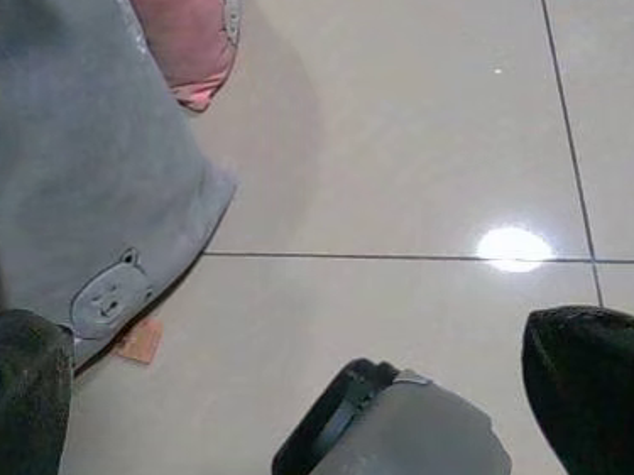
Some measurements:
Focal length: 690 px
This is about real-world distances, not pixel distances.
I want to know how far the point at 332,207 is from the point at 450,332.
6.4 inches

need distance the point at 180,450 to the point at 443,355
9.4 inches

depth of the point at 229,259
25.1 inches

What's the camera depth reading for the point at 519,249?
25.6 inches

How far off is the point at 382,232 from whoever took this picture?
25.8 inches

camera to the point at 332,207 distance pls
26.2 inches

